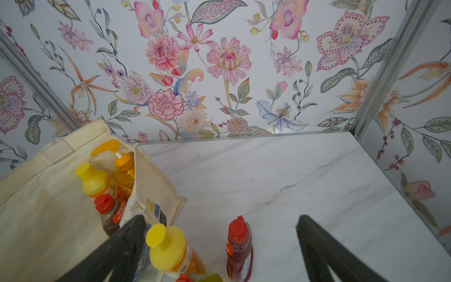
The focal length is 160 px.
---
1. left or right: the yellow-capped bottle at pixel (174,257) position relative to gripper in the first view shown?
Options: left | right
left
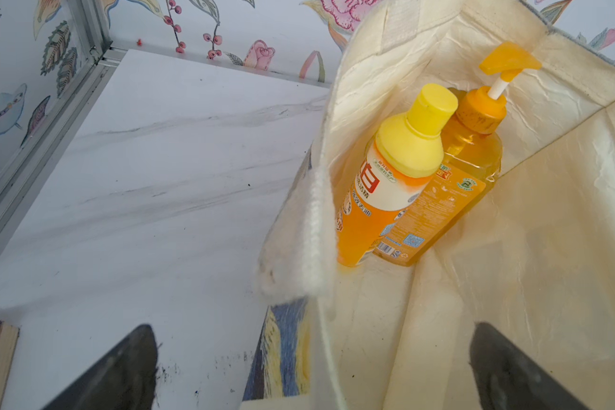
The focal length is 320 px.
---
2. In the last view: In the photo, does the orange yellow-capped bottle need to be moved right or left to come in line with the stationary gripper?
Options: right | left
left
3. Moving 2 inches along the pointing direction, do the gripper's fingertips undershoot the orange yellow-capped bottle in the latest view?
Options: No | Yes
Yes
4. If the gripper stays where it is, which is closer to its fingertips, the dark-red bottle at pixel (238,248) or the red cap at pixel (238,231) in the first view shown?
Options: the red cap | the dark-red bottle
the red cap
